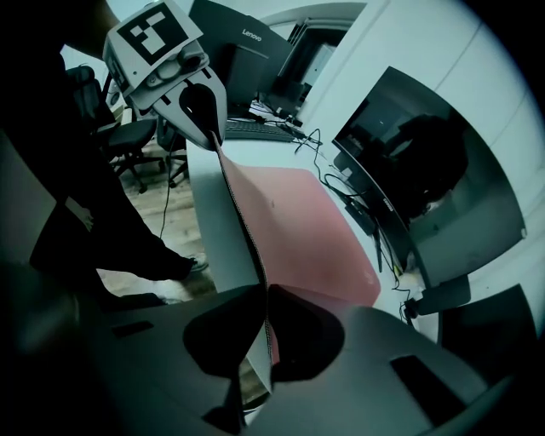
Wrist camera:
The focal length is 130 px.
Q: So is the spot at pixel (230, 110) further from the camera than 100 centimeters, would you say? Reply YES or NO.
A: NO.
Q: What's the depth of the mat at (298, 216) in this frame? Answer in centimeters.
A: That's 28 centimeters.
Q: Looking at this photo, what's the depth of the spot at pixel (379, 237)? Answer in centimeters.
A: I'd say 36 centimeters.
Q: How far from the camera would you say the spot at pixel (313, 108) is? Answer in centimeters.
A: About 62 centimeters.
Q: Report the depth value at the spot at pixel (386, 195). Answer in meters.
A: Maybe 0.32 meters.
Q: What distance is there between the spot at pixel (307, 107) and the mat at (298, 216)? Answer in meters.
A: Close to 0.81 meters.
